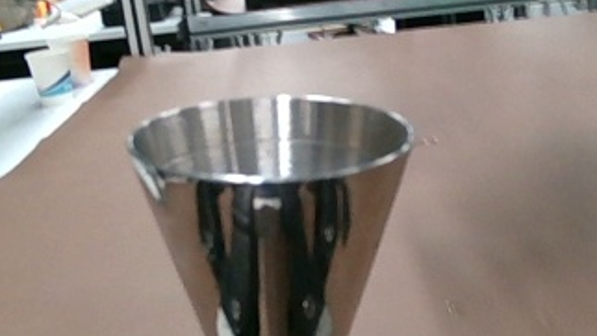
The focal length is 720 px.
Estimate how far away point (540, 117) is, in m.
0.815
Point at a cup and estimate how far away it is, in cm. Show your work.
Pixel: (47, 62)
Edges: (46, 48), (57, 103)
Size in the image = √((57 − 46)² + (103 − 48)²) = 56 px
Actual size ≈ 8.8 cm
Depth = focal length × actual size ÷ size in the image = 720 × 8.8 ÷ 56 = 113.1 cm
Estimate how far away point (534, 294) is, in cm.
46.1
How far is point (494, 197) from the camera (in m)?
0.615
